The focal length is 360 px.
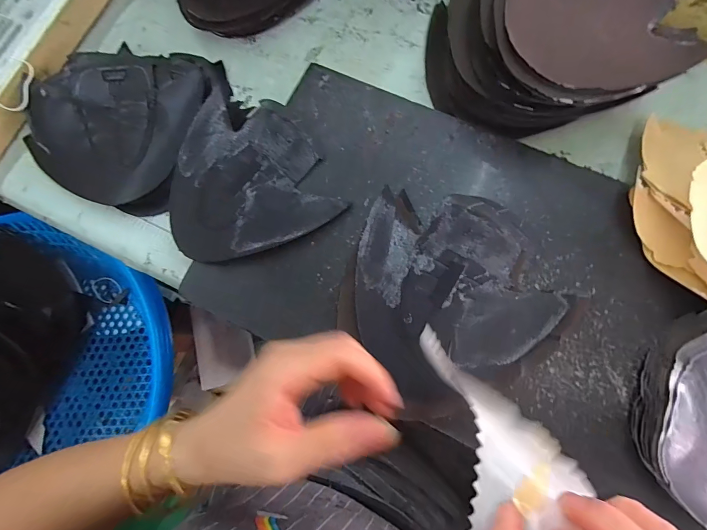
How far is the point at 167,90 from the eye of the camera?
0.426 metres

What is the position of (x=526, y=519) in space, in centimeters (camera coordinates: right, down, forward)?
(7.9, 11.6, 16.5)

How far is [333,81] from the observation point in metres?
0.410

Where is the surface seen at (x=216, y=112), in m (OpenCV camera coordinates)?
(-0.152, -0.170, 0.404)

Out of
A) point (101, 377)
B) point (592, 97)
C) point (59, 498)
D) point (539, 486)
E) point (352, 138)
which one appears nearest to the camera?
point (539, 486)

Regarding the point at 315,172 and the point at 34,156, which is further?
the point at 34,156

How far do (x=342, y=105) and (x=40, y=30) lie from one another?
37.6 cm

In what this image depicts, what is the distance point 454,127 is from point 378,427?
1.070 feet

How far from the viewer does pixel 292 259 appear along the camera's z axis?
366 mm

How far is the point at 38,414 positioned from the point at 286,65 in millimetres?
691

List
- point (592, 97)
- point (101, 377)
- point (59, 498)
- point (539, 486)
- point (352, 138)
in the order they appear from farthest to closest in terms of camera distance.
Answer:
point (101, 377), point (352, 138), point (592, 97), point (59, 498), point (539, 486)

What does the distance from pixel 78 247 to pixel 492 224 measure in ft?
2.246

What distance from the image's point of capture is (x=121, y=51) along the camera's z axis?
0.447 m

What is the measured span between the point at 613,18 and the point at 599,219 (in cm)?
18.7

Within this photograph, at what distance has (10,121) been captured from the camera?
0.418 metres

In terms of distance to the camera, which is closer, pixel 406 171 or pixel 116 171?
pixel 406 171

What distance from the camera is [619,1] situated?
34.3 centimetres

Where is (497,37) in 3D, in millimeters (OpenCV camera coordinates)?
(134, -212, 337)

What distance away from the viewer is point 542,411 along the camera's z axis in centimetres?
32.4

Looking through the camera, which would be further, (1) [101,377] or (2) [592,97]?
(1) [101,377]

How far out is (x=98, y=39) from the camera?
0.469m

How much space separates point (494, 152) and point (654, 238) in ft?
0.565

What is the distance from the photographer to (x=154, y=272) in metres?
0.410
